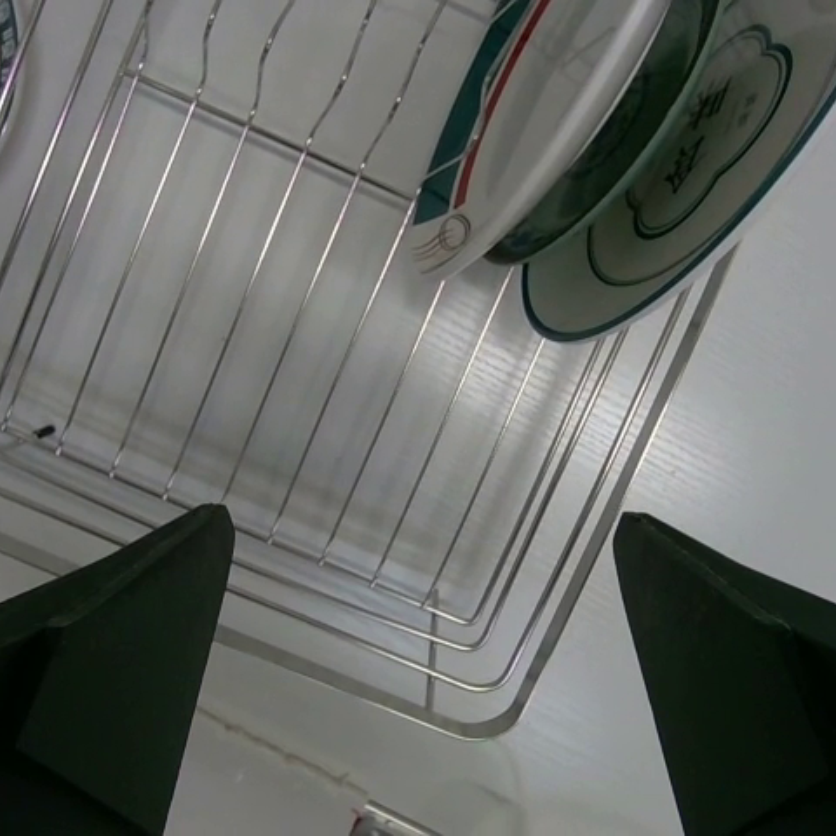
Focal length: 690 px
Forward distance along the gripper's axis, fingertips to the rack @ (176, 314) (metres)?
About 0.211 m, forward only.

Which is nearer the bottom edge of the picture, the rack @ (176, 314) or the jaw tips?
The jaw tips are nearer the bottom of the picture than the rack @ (176, 314).

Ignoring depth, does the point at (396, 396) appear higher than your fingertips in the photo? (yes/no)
Yes.

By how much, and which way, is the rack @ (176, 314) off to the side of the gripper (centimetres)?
Maybe 13.4 cm left.

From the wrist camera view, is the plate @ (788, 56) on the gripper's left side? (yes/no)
No.

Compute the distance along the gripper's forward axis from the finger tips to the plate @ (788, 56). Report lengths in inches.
Approximately 6.5 in.

